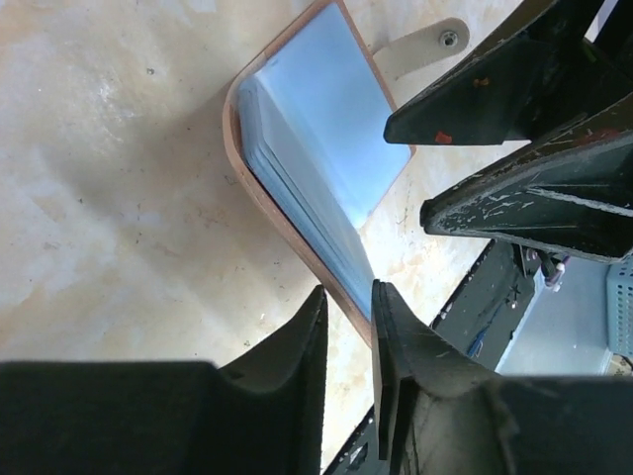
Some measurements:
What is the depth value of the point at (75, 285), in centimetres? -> Looks like 15.0 centimeters.
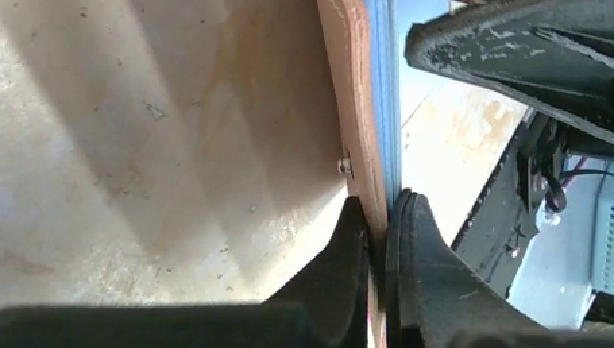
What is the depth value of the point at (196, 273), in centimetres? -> Looks like 15.6 centimeters.
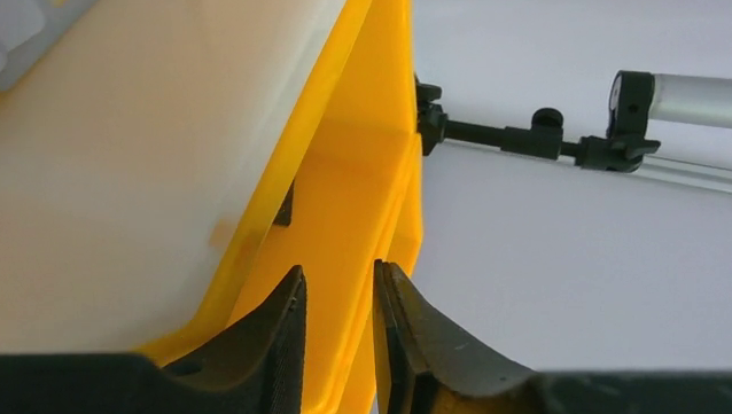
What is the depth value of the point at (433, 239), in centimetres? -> Looks like 77.4 centimeters.
